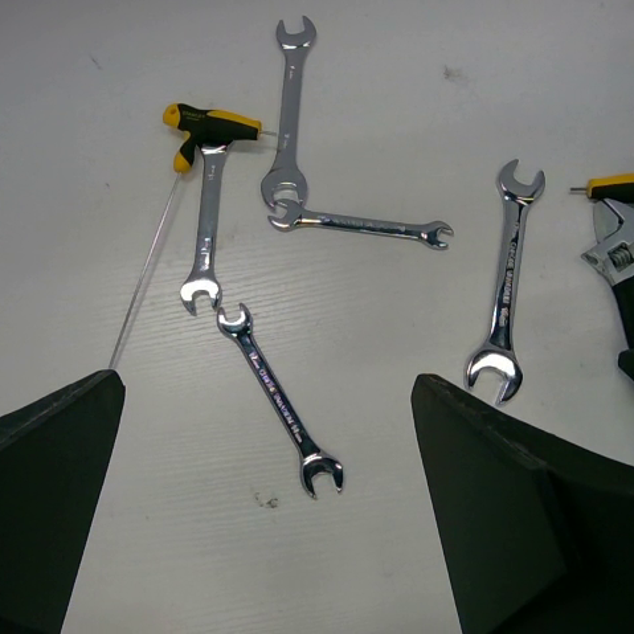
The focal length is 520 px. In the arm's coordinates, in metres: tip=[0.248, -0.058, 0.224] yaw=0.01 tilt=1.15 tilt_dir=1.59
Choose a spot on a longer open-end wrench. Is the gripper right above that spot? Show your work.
Longer open-end wrench: at (285, 176)
Going straight down, the gripper lands at: (285, 430)
Error right in the picture ≈ 0.000 m
Error up in the picture ≈ 0.189 m
Picture right, in the arm's axes = (cos(yaw), sin(yaw)) = (cos(0.01), sin(0.01)) = (1.000, 0.010)
Picture up, in the arm's axes = (-sin(yaw), cos(yaw)) = (-0.010, 1.000)
Move = error right * picture right + error up * picture up = 0.000 * (1.000, 0.010) + 0.189 * (-0.010, 1.000) = (-0.002, 0.189) m
New position = tip + move = (0.248, -0.058) + (-0.002, 0.189) = (0.246, 0.131) m
Distance to move = sqrt((-0.002)^2 + 0.189^2) = 0.189 m
Lined up (within 0.02 m)? 0.189 >= 0.02, so no
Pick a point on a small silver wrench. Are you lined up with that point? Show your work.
Small silver wrench: at (297, 216)
Going straight down, the gripper lands at: (285, 430)
Error right in the picture ≈ 0.009 m
Error up in the picture ≈ 0.156 m
Picture right, in the arm's axes = (cos(yaw), sin(yaw)) = (cos(0.01), sin(0.01)) = (1.000, 0.010)
Picture up, in the arm's axes = (-sin(yaw), cos(yaw)) = (-0.010, 1.000)
Move = error right * picture right + error up * picture up = 0.009 * (1.000, 0.010) + 0.156 * (-0.010, 1.000) = (0.007, 0.156) m
New position = tip + move = (0.248, -0.058) + (0.007, 0.156) = (0.255, 0.098) m
Distance to move = sqrt(0.007^2 + 0.156^2) = 0.156 m
Lined up (within 0.02 m)? 0.156 >= 0.02, so no
